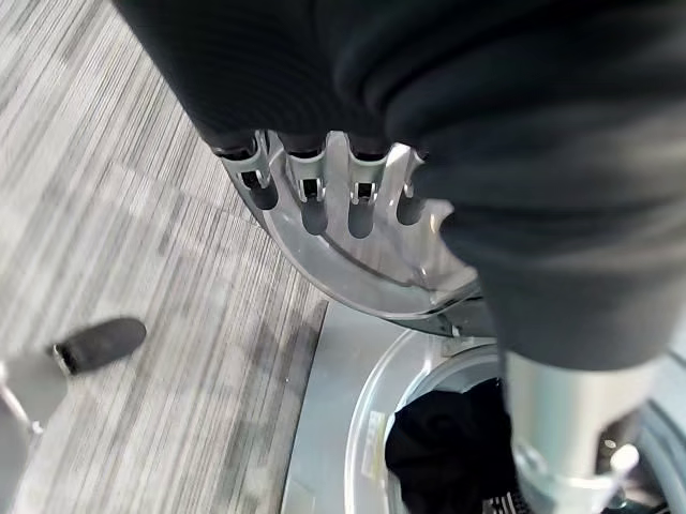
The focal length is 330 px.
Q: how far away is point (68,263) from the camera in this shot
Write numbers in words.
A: nineteen inches
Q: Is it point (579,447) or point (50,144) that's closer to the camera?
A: point (579,447)
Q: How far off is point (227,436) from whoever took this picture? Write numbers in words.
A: twenty-three inches
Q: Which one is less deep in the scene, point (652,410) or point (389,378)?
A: point (652,410)
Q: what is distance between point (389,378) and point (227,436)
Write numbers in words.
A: twelve inches
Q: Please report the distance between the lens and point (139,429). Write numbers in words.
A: twenty inches
